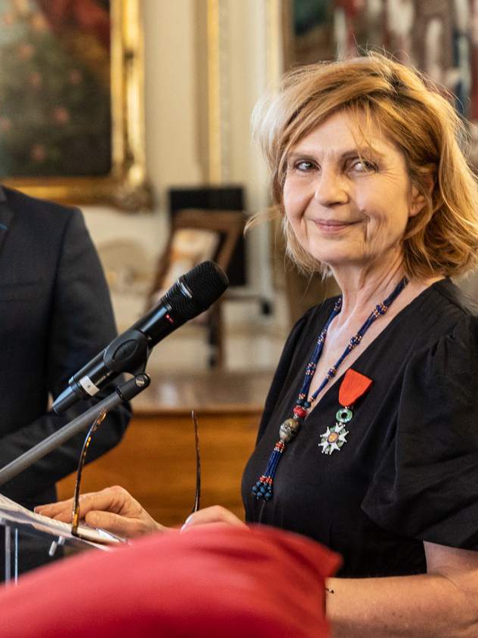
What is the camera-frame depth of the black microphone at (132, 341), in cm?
163.9
